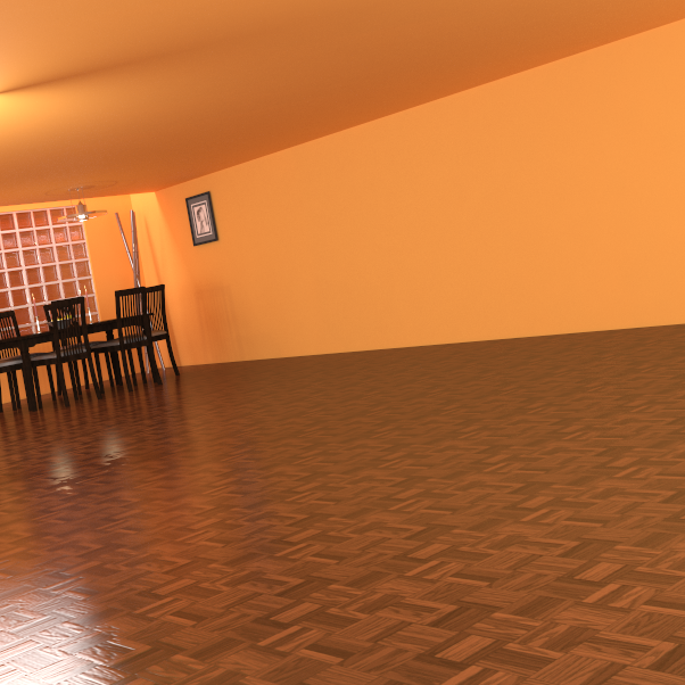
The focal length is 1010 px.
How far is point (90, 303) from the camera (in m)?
8.423
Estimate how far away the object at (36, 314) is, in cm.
804.7
